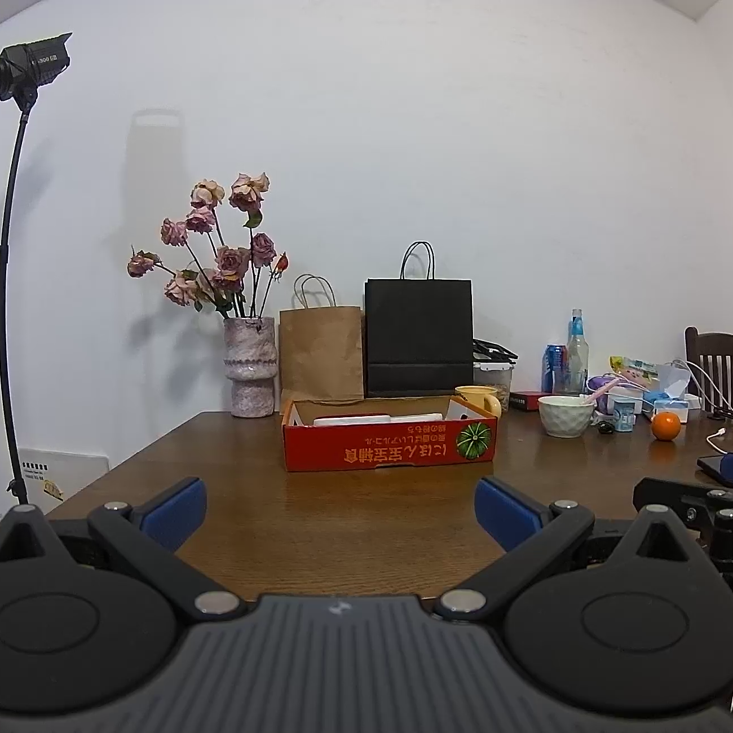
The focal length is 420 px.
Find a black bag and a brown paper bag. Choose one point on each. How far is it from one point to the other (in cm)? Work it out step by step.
Black bag: at (418, 339), depth ≈ 97.7 cm
Brown paper bag: at (321, 353), depth ≈ 103.1 cm
Offset across the image ≈ 23.2 cm
Depth offset = 103.1 − 97.7 = 5.4 cm
Straight-line distance = √(offset across the image² + depth offset²) = √(23.2² + 5.4²) = 23.8 cm
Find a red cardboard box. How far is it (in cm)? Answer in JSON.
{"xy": [389, 449], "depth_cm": 61.2}
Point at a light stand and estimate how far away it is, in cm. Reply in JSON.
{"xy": [2, 283], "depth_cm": 74.3}
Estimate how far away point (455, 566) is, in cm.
34.3
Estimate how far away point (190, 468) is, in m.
0.625
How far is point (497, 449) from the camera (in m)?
0.698
